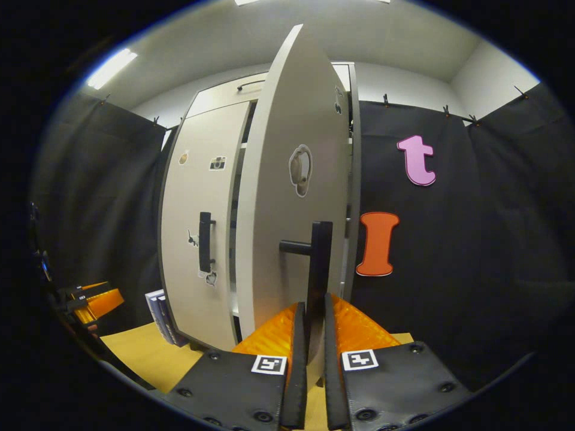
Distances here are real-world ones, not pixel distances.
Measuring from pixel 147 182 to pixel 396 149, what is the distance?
635 mm

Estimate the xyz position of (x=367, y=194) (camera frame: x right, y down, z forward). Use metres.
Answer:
(0.139, -0.043, 0.313)

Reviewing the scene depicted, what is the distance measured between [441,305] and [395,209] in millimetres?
247

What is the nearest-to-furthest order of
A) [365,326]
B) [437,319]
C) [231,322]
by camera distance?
[365,326] < [231,322] < [437,319]

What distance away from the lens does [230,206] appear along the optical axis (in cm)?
17.1

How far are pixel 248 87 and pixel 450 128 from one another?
16.48 inches

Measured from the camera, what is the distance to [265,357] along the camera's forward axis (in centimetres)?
6.1

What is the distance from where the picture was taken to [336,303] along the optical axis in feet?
0.366

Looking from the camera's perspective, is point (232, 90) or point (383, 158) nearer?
point (232, 90)

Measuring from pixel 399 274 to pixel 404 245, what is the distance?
61 millimetres

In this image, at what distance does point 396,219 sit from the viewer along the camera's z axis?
0.294m

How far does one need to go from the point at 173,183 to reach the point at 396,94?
87.5 cm

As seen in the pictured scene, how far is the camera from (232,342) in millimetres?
165

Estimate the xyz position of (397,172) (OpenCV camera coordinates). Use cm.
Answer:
(19.7, -9.2, 30.0)

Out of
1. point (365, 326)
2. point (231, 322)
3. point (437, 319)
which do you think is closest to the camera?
point (365, 326)

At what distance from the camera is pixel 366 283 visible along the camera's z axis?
299mm

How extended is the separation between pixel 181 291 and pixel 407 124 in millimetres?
504

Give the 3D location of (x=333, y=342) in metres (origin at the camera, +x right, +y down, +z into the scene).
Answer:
(0.019, 0.067, 0.069)

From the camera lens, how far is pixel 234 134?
0.176m

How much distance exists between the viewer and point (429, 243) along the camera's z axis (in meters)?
0.271

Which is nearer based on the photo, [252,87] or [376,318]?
[252,87]

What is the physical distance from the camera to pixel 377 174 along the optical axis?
31.1 cm

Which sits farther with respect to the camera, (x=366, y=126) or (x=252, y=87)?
(x=366, y=126)
